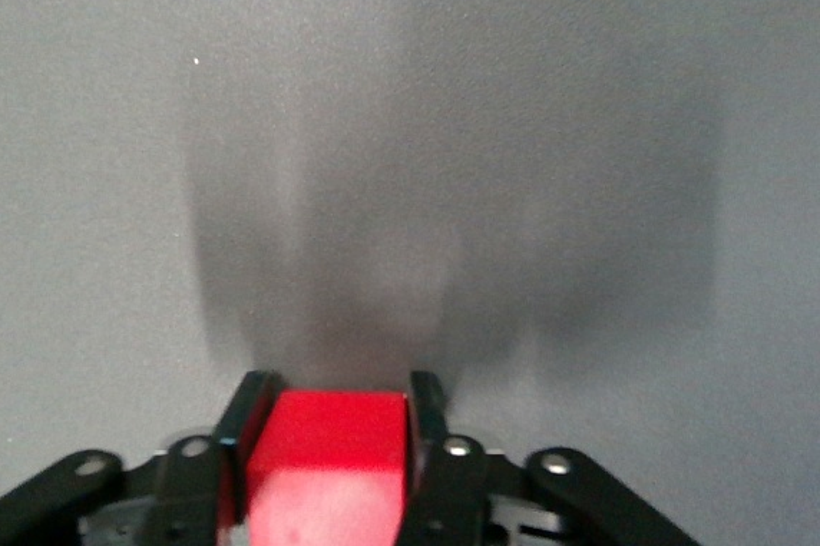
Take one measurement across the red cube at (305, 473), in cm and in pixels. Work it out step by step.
Real span ≈ 3.5 cm
Edges: (245, 473), (407, 473)
Span in pixels = 407 - 245 = 162 px
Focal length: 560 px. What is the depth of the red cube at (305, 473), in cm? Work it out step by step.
Distance from the camera = focal length × real span / span in pixels = 560 × 3.5 / 162 = 12.1 cm
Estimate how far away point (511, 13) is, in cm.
14.3
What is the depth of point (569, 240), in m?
0.148
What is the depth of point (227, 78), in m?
0.151
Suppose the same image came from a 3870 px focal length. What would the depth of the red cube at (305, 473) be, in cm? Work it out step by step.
Distance from the camera = focal length × real span / span in pixels = 3870 × 3.5 / 162 = 83.6 cm
